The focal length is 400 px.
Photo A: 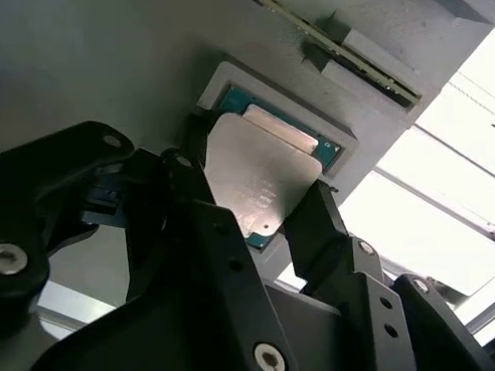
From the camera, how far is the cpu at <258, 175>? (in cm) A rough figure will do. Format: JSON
{"answer_cm": 14}
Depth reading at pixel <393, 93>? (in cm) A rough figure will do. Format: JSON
{"answer_cm": 12}
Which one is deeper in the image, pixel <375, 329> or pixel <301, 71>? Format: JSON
{"answer": "pixel <301, 71>"}
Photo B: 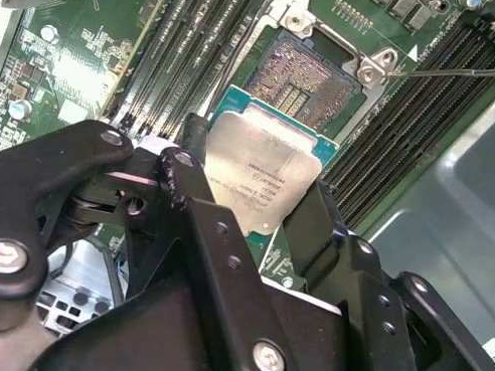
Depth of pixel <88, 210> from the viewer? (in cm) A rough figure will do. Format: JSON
{"answer_cm": 10}
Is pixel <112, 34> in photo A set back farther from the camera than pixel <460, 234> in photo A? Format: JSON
{"answer": false}
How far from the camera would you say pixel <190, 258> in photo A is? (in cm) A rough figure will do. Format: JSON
{"answer_cm": 8}
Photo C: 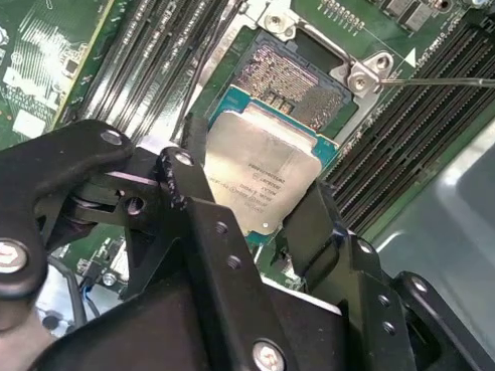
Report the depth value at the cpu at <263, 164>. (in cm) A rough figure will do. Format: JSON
{"answer_cm": 14}
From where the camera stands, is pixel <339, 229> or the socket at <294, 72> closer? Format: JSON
{"answer": "pixel <339, 229>"}
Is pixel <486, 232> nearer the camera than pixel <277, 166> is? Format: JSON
{"answer": false}
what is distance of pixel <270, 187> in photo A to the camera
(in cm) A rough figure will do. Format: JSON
{"answer_cm": 14}
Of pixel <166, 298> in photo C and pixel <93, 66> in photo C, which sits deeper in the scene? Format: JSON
{"answer": "pixel <93, 66> in photo C"}
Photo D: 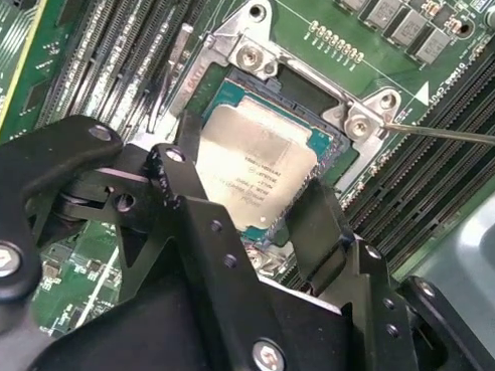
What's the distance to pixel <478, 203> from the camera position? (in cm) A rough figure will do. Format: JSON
{"answer_cm": 17}
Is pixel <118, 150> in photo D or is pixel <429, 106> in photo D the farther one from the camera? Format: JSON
{"answer": "pixel <429, 106> in photo D"}
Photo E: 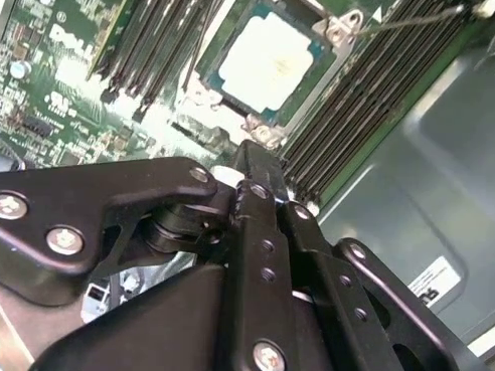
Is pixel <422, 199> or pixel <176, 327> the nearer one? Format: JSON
{"answer": "pixel <176, 327>"}
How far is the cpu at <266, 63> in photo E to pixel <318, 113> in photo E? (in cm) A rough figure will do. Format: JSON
{"answer_cm": 5}
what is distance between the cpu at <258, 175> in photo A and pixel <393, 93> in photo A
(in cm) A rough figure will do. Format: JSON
{"answer_cm": 5}
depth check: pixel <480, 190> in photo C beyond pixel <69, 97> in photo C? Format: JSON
{"answer": true}
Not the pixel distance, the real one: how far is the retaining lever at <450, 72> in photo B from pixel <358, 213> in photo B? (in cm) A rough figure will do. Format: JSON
{"answer_cm": 9}
